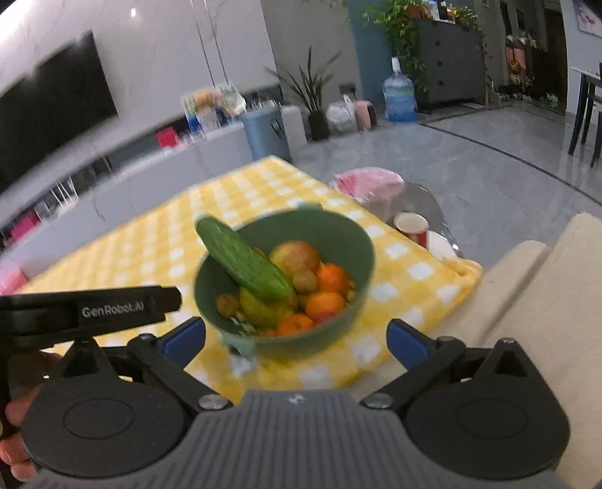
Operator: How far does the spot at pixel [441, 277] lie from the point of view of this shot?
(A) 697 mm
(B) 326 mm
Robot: B
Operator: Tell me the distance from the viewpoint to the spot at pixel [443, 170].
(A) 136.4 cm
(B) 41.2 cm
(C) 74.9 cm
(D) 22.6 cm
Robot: A
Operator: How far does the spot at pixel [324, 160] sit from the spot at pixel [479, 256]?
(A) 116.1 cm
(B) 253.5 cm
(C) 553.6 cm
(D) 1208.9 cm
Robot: A
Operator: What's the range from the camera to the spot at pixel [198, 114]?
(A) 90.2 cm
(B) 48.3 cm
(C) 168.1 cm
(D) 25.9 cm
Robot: C
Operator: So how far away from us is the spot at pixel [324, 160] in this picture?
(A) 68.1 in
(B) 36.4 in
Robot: A
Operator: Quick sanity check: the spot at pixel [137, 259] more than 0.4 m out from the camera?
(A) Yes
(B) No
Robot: A
